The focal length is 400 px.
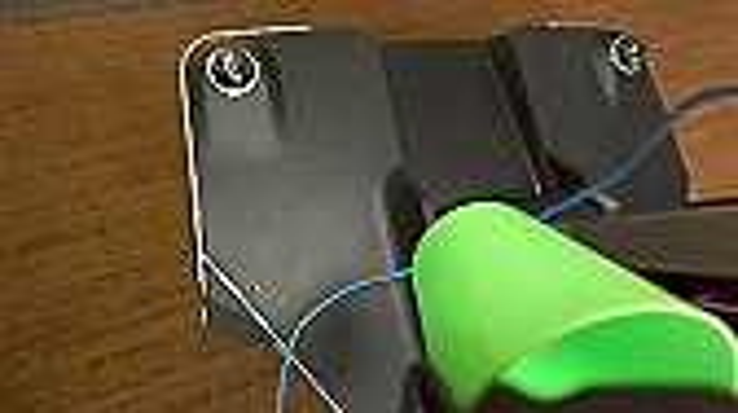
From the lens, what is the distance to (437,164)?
504mm

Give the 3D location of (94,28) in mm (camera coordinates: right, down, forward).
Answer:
(-397, -258, 575)

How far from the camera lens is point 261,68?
1.429ft

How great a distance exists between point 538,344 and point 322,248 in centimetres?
31.1

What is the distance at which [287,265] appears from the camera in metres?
0.396

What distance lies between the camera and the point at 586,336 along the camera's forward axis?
18.0 centimetres

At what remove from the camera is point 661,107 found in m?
0.578

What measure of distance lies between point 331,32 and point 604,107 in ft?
1.258

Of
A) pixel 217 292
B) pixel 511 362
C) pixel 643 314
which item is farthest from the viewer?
pixel 217 292

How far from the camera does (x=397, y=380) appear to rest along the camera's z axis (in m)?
0.387

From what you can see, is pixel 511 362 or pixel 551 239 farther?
pixel 551 239

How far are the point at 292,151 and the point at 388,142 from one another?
0.353 ft

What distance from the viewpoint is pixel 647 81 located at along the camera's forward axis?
58.0 cm

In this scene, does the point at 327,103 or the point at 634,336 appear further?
the point at 327,103

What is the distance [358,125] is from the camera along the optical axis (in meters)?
0.446

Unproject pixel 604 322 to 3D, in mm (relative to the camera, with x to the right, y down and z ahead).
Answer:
(100, 50, 169)

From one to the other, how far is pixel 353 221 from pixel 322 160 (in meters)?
0.075

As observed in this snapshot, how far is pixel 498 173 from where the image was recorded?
1.713 ft

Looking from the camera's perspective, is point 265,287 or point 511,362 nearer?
point 511,362

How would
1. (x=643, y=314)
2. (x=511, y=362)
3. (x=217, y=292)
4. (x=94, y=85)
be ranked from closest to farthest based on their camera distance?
(x=511, y=362)
(x=643, y=314)
(x=217, y=292)
(x=94, y=85)

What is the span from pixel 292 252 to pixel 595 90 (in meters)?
0.468

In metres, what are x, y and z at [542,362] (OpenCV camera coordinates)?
(0.085, 0.076, 0.194)

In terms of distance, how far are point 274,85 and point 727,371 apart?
420mm
